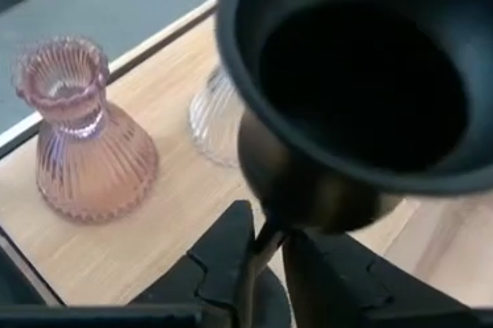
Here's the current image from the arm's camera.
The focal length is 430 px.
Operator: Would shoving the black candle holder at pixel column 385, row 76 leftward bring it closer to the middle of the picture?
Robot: Yes.
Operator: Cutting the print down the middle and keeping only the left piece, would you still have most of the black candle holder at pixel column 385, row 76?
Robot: No.
